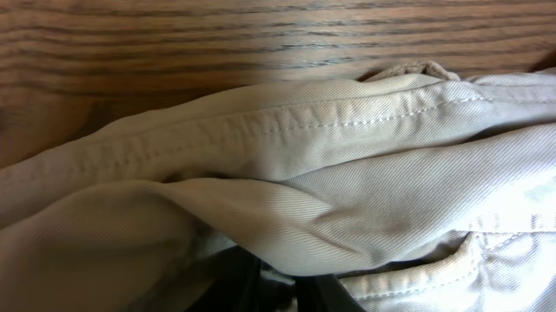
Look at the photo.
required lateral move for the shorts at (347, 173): Right
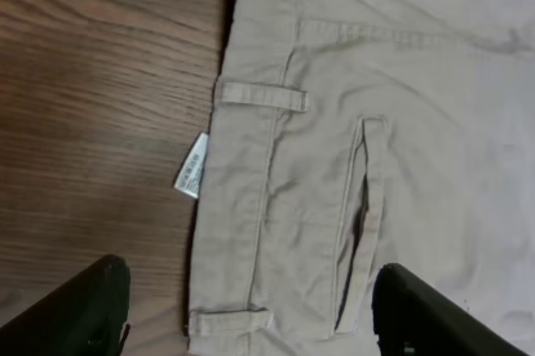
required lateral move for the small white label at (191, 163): Left
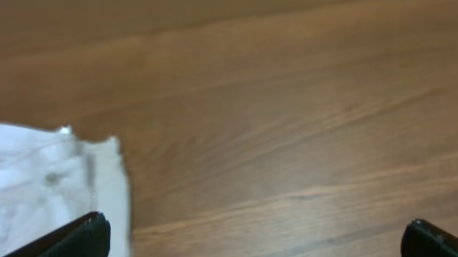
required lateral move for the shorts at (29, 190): Left
